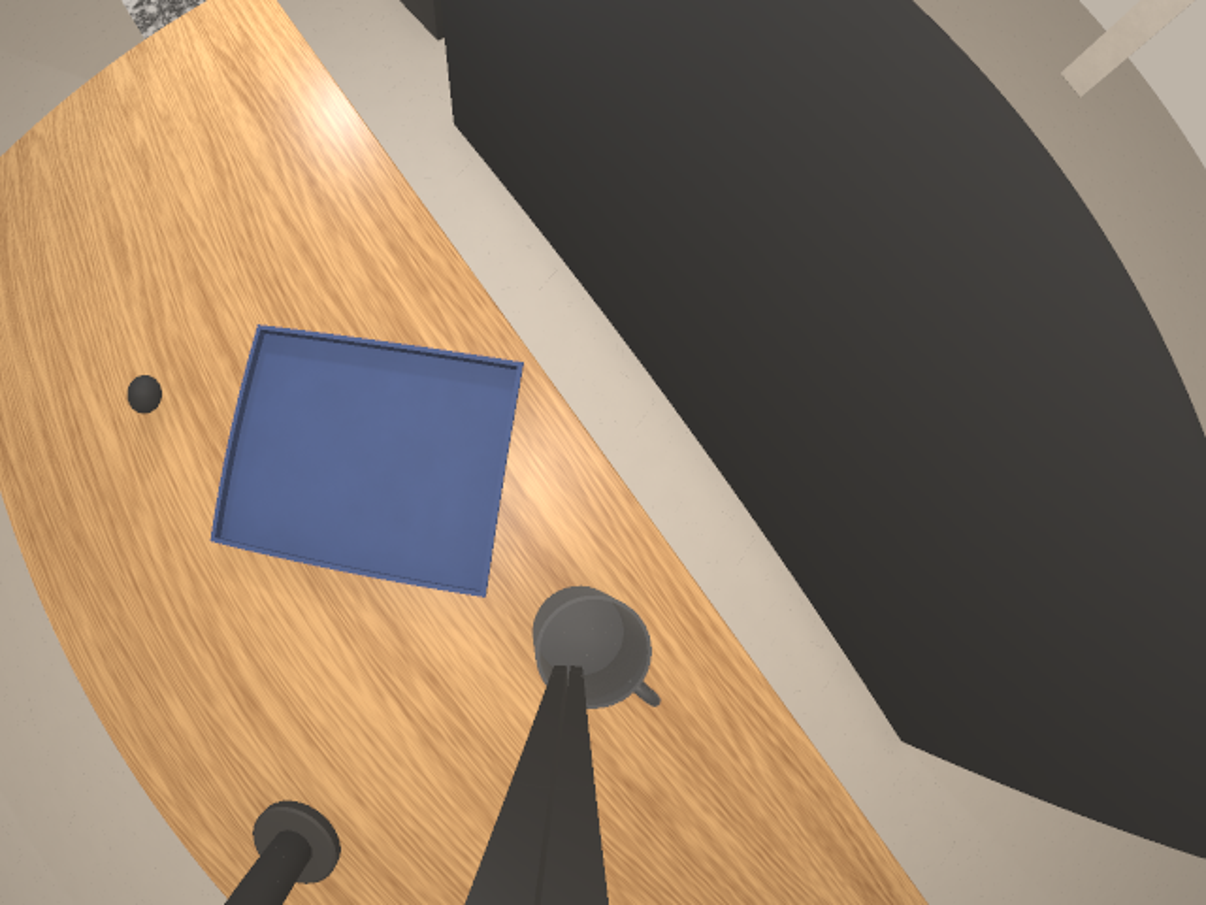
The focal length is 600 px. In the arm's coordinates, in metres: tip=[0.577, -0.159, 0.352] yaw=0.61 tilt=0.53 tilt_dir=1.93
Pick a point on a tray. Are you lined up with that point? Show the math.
Tray: pixel (368, 457)
Spot straight below the gripper: (535, 587)
Error right in the image ≈ -0.160 m
Error up in the image ≈ 0.114 m
Image right, in the arm's axes = (cos(yaw), sin(yaw)) = (cos(0.61), sin(0.61)) = (0.820, 0.573)
Image up, in the arm's axes = (-sin(yaw), cos(yaw)) = (-0.573, 0.820)
Move = error right × image right + error up × image up = -0.160 × (0.820, 0.573) + 0.114 × (-0.573, 0.820) = (-0.197, 0.002) m
Target = tip + move = (0.577, -0.159) + (-0.197, 0.002) = (0.380, -0.157) m
Distance to move = √((-0.197)² + 0.002²) = 0.197 m
Lined up (within 0.02 m)? 0.197 ≥ 0.02, so no
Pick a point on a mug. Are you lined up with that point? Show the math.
Mug: pixel (594, 645)
Spot straight below the gripper: (535, 587)
Error right in the image ≈ 0.055 m
Error up in the image ≈ -0.052 m
Image right, in the arm's axes = (cos(yaw), sin(yaw)) = (cos(0.61), sin(0.61)) = (0.820, 0.573)
Image up, in the arm's axes = (-sin(yaw), cos(yaw)) = (-0.573, 0.820)
Move = error right × image right + error up × image up = 0.055 × (0.820, 0.573) + (-0.052) × (-0.573, 0.820) = (0.075, -0.011) m
Target = tip + move = (0.577, -0.159) + (0.075, -0.011) = (0.652, -0.170) m
Distance to move = √(0.075² + (-0.011)²) = 0.076 m
Lined up (within 0.02 m)? 0.076 ≥ 0.02, so no
